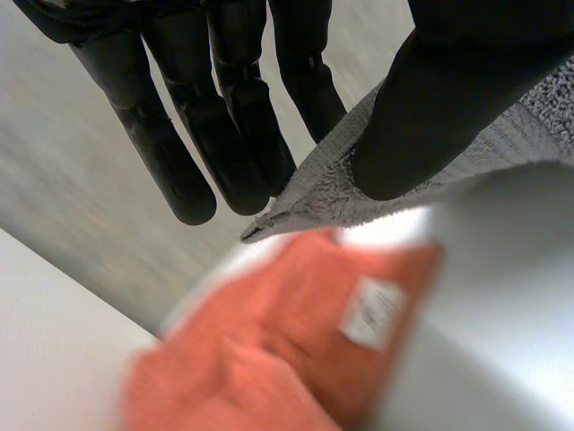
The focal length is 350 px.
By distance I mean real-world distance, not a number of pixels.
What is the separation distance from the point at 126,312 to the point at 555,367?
2.028 feet

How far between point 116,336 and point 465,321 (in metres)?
0.526

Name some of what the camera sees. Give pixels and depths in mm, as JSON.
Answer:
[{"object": "orange towel", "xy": [296, 360], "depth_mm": 272}]

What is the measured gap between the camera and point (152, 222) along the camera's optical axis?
60.1 cm

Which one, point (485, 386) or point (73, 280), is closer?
point (485, 386)

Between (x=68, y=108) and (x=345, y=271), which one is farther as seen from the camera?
(x=68, y=108)

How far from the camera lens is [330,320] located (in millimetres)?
280

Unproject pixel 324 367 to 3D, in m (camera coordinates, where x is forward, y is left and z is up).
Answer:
(0.254, -0.026, -0.108)

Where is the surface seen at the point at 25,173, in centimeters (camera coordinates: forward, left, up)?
(53.3, 40.1, 6.8)

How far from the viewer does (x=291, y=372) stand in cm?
25.2

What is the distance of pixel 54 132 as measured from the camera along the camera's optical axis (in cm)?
53.3

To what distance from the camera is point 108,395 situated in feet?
1.532

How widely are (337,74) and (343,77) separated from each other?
0.040 feet

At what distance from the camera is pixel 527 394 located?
170 millimetres

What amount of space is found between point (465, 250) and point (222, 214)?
1.468 feet

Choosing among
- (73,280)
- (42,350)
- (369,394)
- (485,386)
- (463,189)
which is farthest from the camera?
(73,280)

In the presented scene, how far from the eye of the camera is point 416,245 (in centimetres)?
29.8

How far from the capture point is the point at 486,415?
17.6 centimetres
